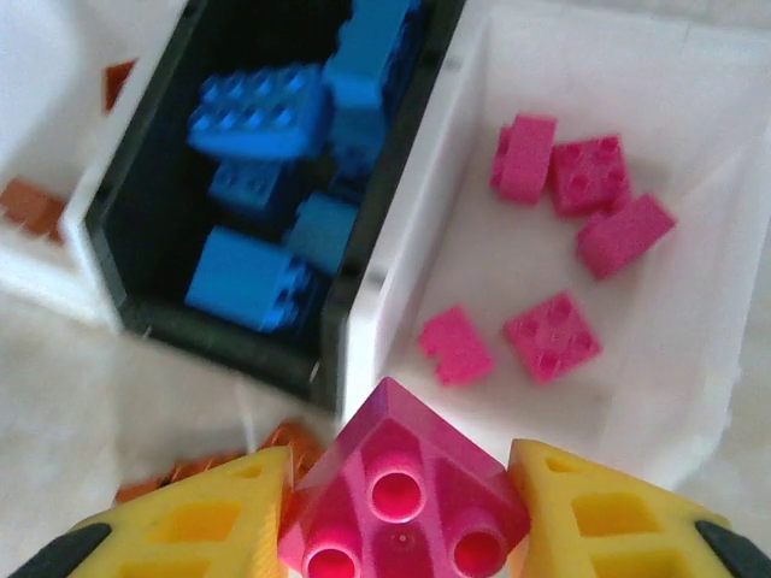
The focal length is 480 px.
Before the grasp: does the low pink brick at pixel (451, 340) fit within a 0.9 cm grip aperture? (Y/N)
Answer: N
Report the longest visible dimension of the low pink brick at pixel (451, 340).
Answer: Around 3.1 cm
Let me know the depth of the pink lego at pixel (552, 337).
Answer: Around 20.6 cm
Work out how far the pink lego at pixel (552, 337) is from the low pink brick at pixel (451, 340).
Answer: Around 4.5 cm
Is the pink lego at pixel (552, 337) more than 6.2 cm in width? (Y/N)
Answer: N
is the blue lego at pixel (271, 113) thinner than 2 cm across
(Y/N)
Answer: N
